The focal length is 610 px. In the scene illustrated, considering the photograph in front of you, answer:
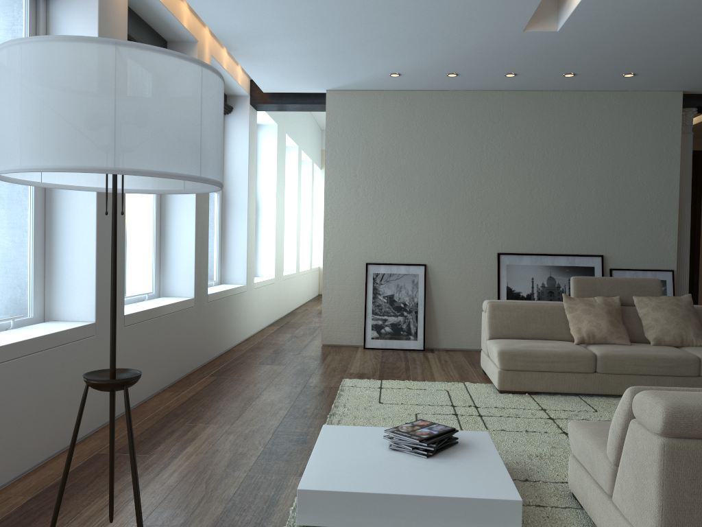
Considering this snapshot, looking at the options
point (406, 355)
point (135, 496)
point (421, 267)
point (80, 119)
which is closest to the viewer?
point (80, 119)

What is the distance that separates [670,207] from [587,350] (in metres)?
2.91

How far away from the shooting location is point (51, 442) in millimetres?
3272

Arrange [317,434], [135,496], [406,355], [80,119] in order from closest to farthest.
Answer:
[80,119], [135,496], [317,434], [406,355]

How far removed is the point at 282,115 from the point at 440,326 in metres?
4.51

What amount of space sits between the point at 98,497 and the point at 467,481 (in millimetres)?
1671

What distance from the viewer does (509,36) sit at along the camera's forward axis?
519 cm

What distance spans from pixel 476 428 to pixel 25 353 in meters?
2.66

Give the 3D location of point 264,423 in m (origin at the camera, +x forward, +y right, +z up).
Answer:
(4.00, -0.57, -1.05)

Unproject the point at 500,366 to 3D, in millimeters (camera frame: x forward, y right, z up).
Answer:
(4866, 1193, -826)

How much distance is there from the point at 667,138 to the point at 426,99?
274cm

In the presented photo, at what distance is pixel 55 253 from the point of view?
3.73 m

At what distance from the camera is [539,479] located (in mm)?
3044

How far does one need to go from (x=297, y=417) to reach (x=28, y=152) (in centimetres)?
287

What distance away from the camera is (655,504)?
1.93m

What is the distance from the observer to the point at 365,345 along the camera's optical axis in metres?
6.97

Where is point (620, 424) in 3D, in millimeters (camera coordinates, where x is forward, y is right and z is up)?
(2225, 987, -588)

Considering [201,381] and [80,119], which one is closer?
[80,119]

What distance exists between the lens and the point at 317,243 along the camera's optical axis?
14.7 metres

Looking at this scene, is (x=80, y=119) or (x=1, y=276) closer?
(x=80, y=119)

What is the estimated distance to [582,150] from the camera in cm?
691

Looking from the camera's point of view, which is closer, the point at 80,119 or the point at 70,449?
the point at 80,119

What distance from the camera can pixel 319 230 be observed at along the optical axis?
48.1 feet
